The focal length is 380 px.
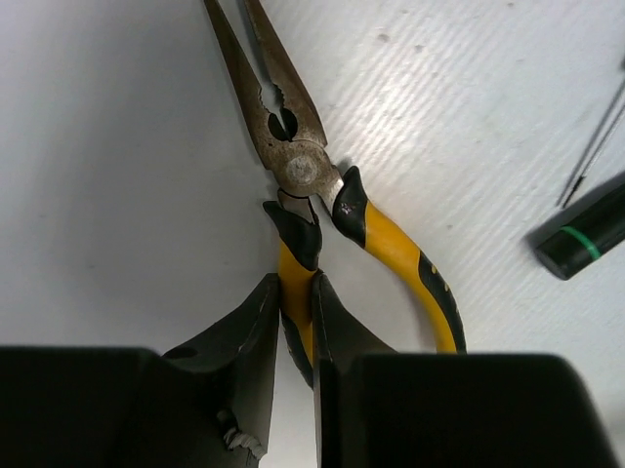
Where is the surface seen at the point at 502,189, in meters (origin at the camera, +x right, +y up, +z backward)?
(0.071, 0.019, -0.142)

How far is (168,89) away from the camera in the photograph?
12.1cm

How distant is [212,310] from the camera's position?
15.3 centimetres

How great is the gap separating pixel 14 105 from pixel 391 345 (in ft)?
0.534

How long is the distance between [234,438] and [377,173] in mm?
99

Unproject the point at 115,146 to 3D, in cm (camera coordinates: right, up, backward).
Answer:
(-6.6, 3.1, -12.6)

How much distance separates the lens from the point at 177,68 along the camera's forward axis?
11.9 cm

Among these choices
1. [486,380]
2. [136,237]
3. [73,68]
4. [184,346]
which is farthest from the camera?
[136,237]

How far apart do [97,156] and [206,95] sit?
0.140ft

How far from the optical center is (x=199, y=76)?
120mm

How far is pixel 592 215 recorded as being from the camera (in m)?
0.138

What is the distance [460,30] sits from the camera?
12.0 centimetres

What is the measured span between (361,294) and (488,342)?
0.213ft

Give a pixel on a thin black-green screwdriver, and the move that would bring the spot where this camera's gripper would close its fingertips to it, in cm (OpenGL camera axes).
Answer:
(581, 243), offset (10.4, 1.5, 1.2)

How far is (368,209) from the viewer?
131 millimetres

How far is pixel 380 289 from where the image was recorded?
0.155 meters

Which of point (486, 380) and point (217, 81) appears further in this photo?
point (217, 81)

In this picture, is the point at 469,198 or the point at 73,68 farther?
the point at 469,198
